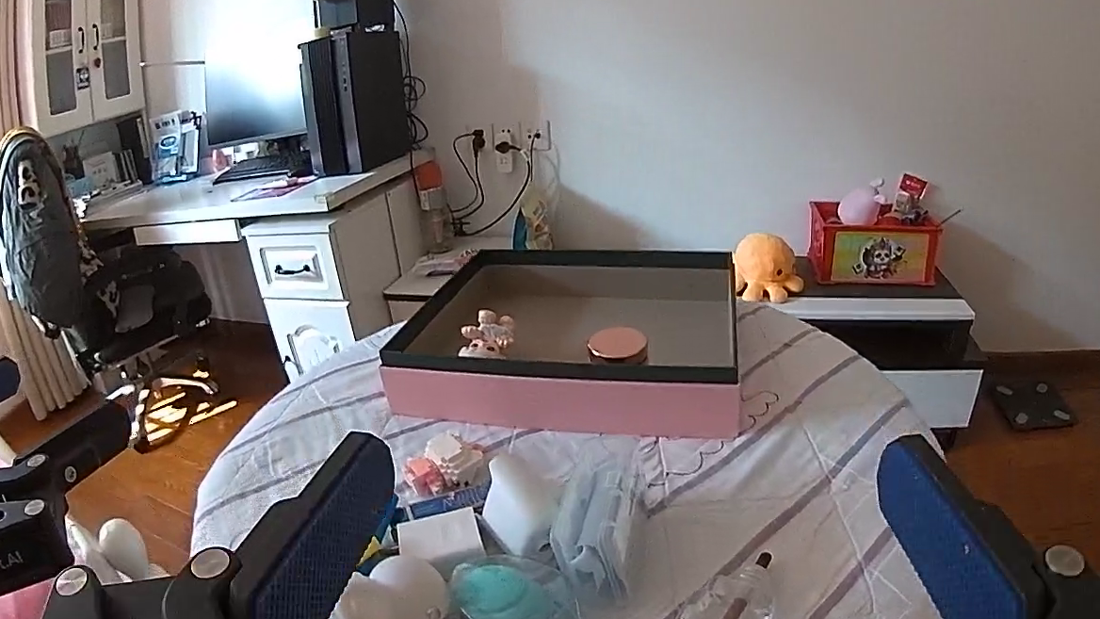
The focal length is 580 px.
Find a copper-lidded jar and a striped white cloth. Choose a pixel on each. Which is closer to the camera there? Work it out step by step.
Copper-lidded jar: pixel (619, 347), depth ≈ 43.1 cm
Striped white cloth: pixel (812, 479), depth ≈ 35.8 cm
Compare the depths: 35.8 < 43.1
Closer to the camera: striped white cloth
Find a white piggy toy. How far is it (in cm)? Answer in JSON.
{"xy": [383, 610], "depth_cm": 22.4}
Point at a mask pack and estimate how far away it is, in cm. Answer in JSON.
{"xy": [595, 521], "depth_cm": 27.5}
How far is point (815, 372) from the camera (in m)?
0.48
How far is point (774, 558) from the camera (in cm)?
29.7
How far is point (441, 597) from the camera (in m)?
0.25
